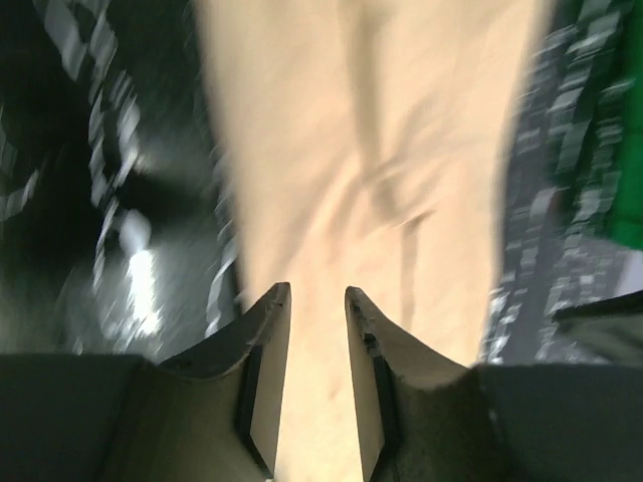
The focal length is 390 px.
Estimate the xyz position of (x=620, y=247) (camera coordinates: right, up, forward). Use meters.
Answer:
(0.442, -0.004, 0.575)

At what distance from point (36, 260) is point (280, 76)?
0.402 feet

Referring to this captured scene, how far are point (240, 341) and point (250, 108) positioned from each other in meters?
0.117

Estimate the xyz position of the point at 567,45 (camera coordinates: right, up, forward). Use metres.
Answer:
(0.196, 0.160, 0.311)

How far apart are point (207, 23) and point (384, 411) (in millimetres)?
152

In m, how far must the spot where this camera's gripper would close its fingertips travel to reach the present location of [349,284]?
0.092

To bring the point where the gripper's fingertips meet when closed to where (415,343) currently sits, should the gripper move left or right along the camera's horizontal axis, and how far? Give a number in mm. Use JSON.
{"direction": "right", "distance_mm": 23}

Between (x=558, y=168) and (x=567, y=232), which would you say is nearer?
(x=558, y=168)

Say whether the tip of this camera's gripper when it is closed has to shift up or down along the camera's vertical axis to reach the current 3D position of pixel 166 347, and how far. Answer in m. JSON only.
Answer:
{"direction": "down", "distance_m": 0.030}

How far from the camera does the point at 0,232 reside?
0.133 metres

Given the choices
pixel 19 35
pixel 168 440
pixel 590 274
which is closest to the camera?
pixel 168 440

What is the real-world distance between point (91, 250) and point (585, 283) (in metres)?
0.589

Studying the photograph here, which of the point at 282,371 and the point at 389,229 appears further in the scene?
the point at 389,229

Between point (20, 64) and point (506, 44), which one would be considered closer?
point (20, 64)

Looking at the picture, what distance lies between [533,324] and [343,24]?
1.378 ft

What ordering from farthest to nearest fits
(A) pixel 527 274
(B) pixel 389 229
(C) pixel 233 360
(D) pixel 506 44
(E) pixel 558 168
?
(A) pixel 527 274 → (E) pixel 558 168 → (D) pixel 506 44 → (B) pixel 389 229 → (C) pixel 233 360

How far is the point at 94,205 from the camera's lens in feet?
0.484

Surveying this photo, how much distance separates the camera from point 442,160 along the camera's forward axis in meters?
0.256

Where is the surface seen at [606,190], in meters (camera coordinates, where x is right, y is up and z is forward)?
(0.340, 0.065, 0.465)

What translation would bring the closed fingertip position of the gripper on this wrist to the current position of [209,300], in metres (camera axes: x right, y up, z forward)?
(-0.053, -0.008, 0.041)

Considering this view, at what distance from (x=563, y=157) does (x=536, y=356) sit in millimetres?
270

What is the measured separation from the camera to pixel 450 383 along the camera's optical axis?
4.2 cm

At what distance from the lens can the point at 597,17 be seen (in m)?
0.326

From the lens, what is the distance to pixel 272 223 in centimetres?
19.7

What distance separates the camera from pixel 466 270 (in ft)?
1.041

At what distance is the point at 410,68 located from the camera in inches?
8.61

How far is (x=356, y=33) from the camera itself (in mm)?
190
